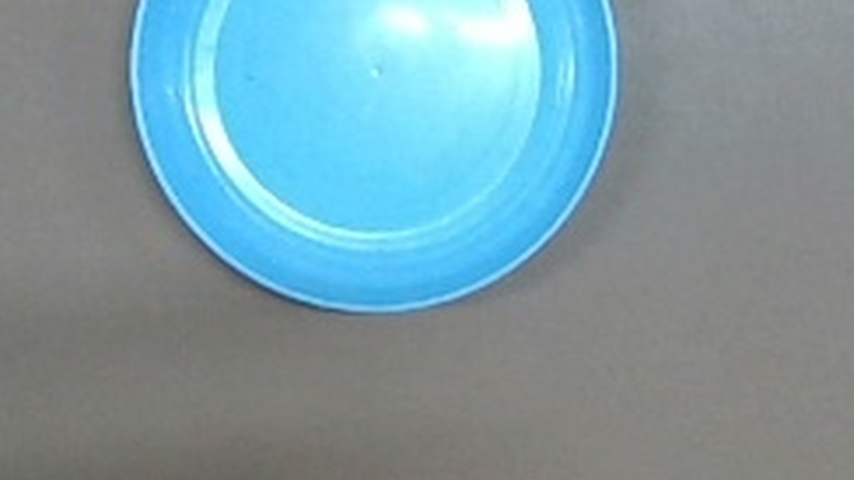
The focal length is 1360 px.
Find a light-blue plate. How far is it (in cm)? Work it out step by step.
Position in the image: (376, 57)
Endpoints: (131, 68), (614, 68)
Apparent size = 614 - 131 = 483 px
Physical size ≈ 19.8 cm
Distance from the camera = focal length × physical size / apparent size = 1360 × 19.8 / 483 = 55.8 cm
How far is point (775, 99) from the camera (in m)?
0.579
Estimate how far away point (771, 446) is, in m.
0.587
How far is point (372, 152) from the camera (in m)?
0.568
